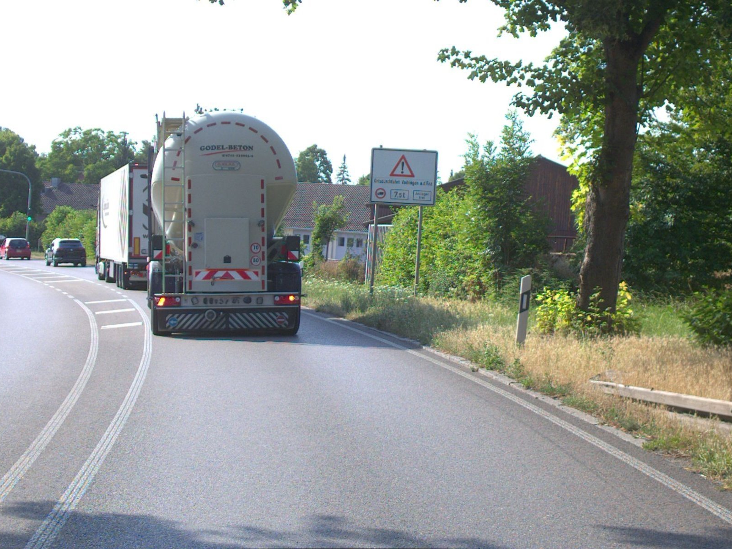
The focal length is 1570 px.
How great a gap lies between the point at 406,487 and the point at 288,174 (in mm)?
16509

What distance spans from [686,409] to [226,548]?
251 inches

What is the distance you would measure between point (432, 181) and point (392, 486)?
25.5 m

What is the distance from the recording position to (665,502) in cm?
956

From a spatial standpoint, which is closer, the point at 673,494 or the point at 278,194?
the point at 673,494

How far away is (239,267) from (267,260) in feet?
1.61

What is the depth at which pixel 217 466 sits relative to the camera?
10827 mm

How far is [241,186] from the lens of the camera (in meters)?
25.9

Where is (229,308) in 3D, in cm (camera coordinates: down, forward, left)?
(55, 2569, 224)

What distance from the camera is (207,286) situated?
25.7 m

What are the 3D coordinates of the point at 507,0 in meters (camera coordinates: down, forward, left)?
(-3.72, 21.42, -1.92)

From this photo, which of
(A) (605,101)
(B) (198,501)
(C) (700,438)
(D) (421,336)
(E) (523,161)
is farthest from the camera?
(E) (523,161)

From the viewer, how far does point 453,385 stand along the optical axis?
17.3 metres

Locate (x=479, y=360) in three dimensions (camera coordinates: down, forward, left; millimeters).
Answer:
(1116, 20432, -1470)

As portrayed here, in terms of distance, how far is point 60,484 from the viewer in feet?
32.7

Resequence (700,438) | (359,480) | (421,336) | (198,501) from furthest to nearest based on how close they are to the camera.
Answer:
(421,336)
(700,438)
(359,480)
(198,501)

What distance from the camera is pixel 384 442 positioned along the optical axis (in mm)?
12483

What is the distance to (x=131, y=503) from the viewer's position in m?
9.20

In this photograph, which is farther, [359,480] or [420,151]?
[420,151]

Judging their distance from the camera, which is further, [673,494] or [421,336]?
[421,336]

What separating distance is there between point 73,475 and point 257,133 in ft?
53.2

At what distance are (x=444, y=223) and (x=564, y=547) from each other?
32771 mm

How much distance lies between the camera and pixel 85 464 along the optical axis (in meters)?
10.9
